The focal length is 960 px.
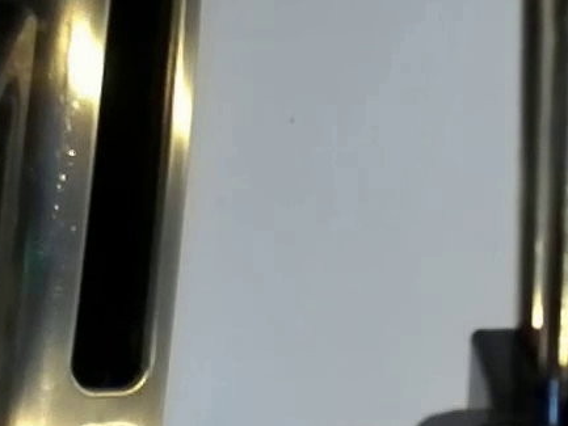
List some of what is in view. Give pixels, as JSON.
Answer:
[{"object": "handle", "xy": [552, 119]}]

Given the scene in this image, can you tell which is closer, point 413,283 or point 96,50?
point 96,50

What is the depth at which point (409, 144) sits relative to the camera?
334mm

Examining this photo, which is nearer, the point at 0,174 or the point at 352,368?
the point at 0,174

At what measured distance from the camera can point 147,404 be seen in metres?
0.291

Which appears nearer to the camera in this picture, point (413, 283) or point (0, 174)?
point (0, 174)

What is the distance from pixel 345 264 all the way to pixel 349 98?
0.057 metres

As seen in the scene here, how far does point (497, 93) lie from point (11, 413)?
0.192 m

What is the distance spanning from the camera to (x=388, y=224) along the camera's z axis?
0.333 metres

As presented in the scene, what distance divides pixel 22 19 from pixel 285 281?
0.430ft

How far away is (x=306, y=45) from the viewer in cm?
33.3

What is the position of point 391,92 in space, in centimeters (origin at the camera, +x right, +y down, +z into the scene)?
(3.8, -4.2, 33.4)

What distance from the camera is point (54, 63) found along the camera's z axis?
0.833 ft

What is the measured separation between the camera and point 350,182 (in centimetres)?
33.3

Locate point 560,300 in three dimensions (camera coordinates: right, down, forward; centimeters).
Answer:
(4.2, 1.3, 14.4)

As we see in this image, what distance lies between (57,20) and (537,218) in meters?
0.155

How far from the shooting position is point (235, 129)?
33.0cm

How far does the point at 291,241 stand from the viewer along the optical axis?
0.331 meters
